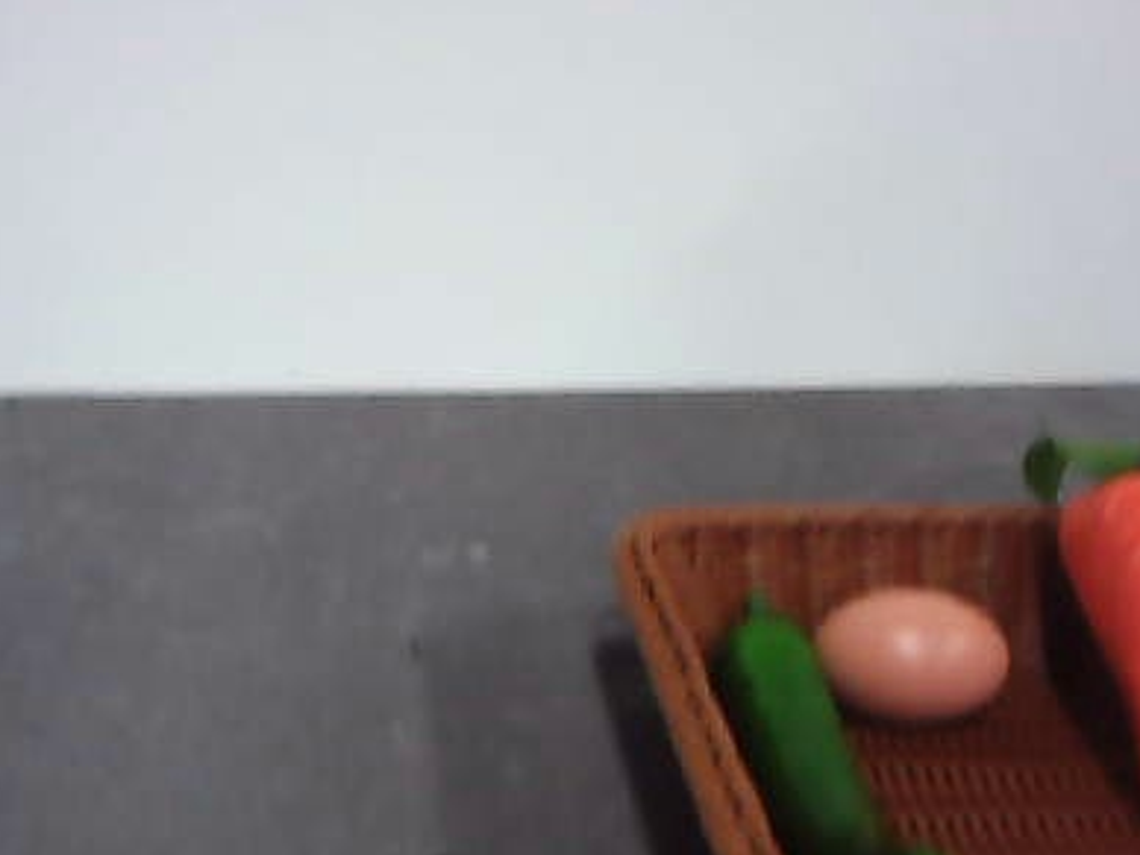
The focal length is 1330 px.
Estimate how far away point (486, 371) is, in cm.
74.8
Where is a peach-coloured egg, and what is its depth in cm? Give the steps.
Pixel: (912, 653)
Opposite edges: (910, 589), (910, 721)
Size in the image = 721 - 589 = 132 px
Actual size ≈ 4.3 cm
Depth = focal length × actual size / size in the image = 1330 × 4.3 / 132 = 43.3 cm
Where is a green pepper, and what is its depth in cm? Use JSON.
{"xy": [841, 844], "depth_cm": 34.6}
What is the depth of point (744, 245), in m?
0.725
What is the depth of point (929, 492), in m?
0.629
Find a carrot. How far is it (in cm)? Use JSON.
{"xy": [1135, 547], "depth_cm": 41.3}
